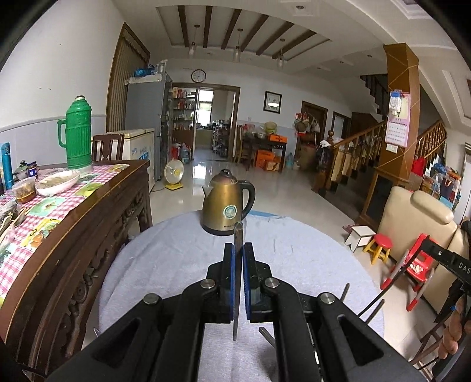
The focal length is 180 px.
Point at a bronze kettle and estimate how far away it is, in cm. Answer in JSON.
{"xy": [223, 211], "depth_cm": 63.2}
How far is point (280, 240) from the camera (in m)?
0.673
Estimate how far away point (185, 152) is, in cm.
402.8
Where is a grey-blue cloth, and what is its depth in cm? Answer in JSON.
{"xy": [172, 255], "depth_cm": 53.6}
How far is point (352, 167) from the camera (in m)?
2.943
